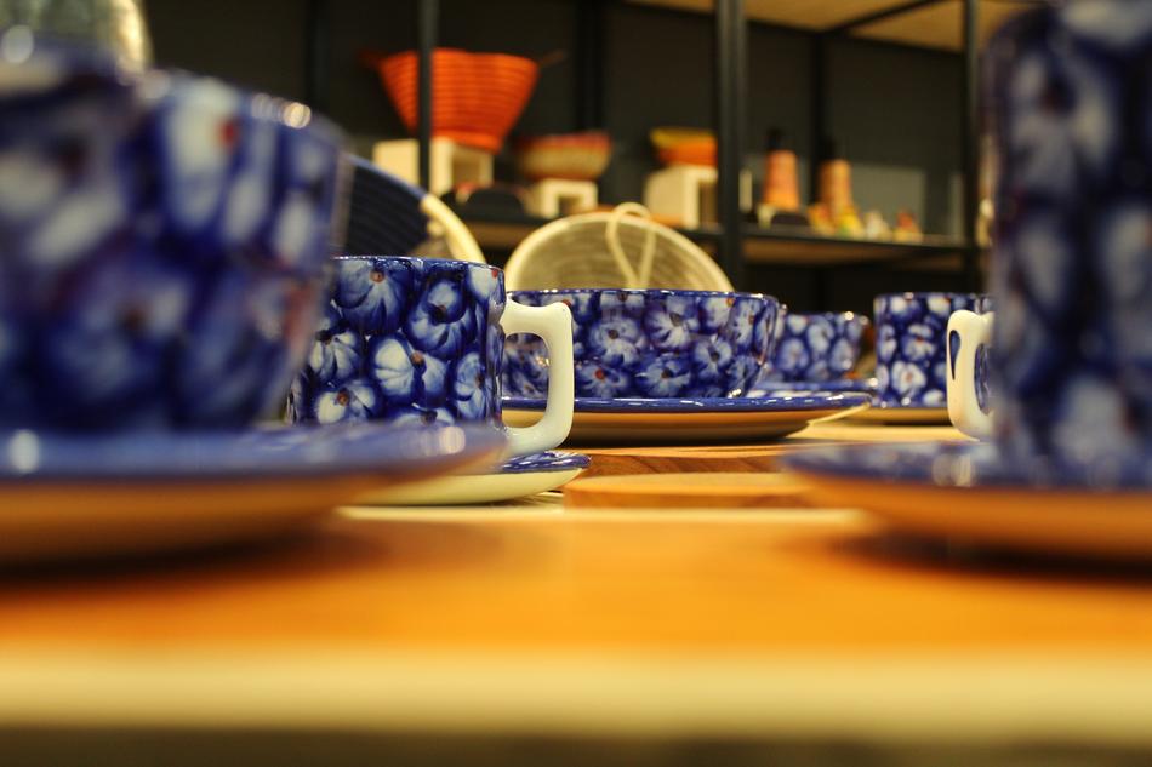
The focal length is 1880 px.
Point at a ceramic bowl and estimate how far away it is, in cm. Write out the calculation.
Position in the image: (651, 342)
Edges: (506, 351), (770, 337)
Size in pixels = √((770 - 506)² + (351 - 337)²) = 264 px
Real size ≈ 15.2 cm
Distance from the camera = focal length × real size / size in pixels = 1880 × 15.2 / 264 = 108.2 cm
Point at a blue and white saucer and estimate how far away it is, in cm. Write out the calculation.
Position in the image: (689, 416)
Edges: (507, 423), (867, 405)
Size in pixels = √((867 - 507)² + (423 - 405)²) = 360 px
Real size ≈ 19.5 cm
Distance from the camera = focal length × real size / size in pixels = 1880 × 19.5 / 360 = 101.8 cm
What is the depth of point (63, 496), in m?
0.670
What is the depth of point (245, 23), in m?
2.494
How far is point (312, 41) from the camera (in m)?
2.519
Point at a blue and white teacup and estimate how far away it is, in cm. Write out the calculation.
Position in the image: (428, 348)
Edges: (317, 338), (571, 362)
Size in pixels = √((571 - 317)² + (362 - 338)²) = 255 px
Real size ≈ 11.9 cm
Distance from the camera = focal length × real size / size in pixels = 1880 × 11.9 / 255 = 87.7 cm
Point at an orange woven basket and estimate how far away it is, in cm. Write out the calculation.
Position in the image: (463, 93)
Edges: (381, 81), (526, 101)
Size in pixels = √((526 - 381)² + (101 - 81)²) = 146 px
Real size ≈ 18.8 cm
Distance from the camera = focal length × real size / size in pixels = 1880 × 18.8 / 146 = 242.1 cm
